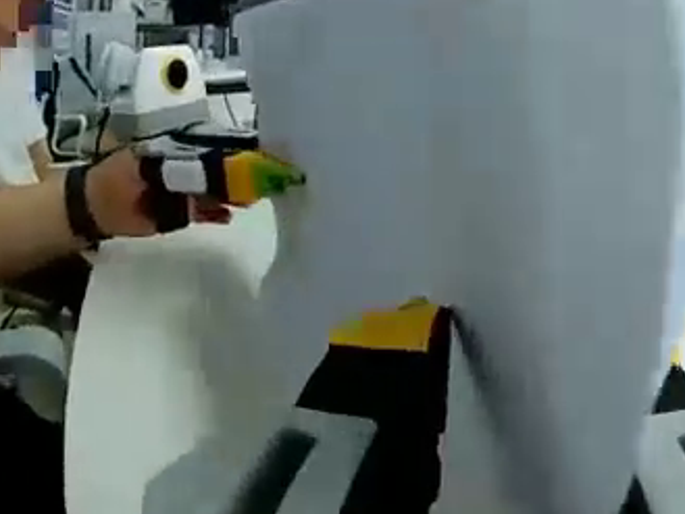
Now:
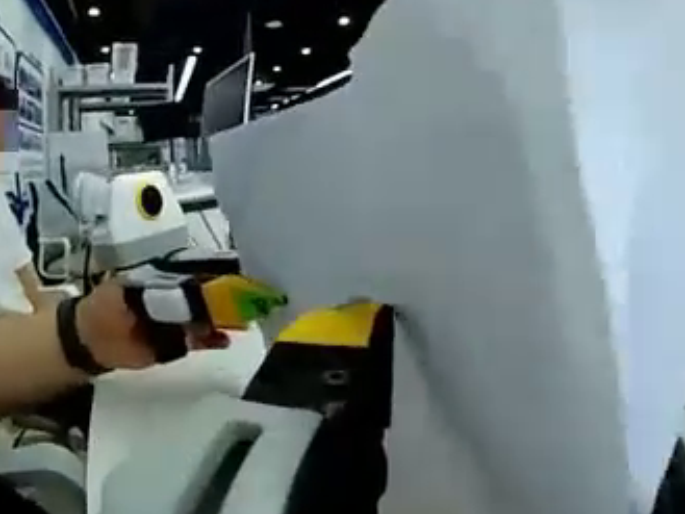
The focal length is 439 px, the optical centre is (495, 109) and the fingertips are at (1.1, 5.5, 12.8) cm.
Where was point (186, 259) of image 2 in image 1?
[204, 133]
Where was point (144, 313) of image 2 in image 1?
[159, 182]
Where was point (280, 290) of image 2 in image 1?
[297, 168]
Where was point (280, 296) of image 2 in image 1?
[297, 174]
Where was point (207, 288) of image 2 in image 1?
[228, 162]
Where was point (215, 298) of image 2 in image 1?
[234, 173]
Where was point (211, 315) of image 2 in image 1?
[227, 189]
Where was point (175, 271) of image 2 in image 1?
[194, 144]
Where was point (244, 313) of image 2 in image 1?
[259, 188]
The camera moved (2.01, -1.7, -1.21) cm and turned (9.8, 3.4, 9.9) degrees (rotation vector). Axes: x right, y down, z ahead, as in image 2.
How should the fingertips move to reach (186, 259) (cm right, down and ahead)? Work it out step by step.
Match in image 1: (204, 133)
Lens distortion: too large to triangulate
Estimated depth ≈ 24.1 cm
Right of the camera ≈ -22.0 cm
Down from the camera ≈ 10.6 cm
Offset = (right, down, depth) − fingertips = (-22.0, 10.6, 24.1) − (1.1, 5.5, 12.8) = (-23.1, 5.1, 11.3) cm
Would the fingertips close on that exact spot? no
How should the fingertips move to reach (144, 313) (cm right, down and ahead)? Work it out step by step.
Match in image 1: (159, 182)
Lens distortion: too large to triangulate
Estimated depth ≈ 19.2 cm
Right of the camera ≈ -22.8 cm
Down from the camera ≈ 13.2 cm
Offset = (right, down, depth) − fingertips = (-22.8, 13.2, 19.2) − (1.1, 5.5, 12.8) = (-23.9, 7.7, 6.4) cm
Would the fingertips close on that exact spot? no
